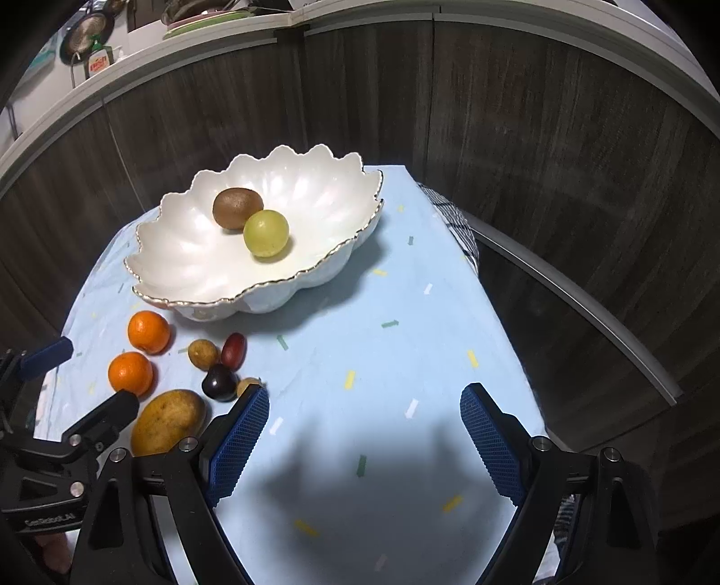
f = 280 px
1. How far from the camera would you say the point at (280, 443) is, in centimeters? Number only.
16.9
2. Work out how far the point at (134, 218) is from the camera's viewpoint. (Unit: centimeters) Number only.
42.8
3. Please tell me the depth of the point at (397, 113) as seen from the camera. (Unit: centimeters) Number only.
37.8
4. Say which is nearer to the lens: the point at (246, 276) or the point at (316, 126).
point at (246, 276)
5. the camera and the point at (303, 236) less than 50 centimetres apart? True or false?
true
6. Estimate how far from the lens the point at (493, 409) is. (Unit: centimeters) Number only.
8.8
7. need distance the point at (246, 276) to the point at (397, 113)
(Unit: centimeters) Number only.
36.3
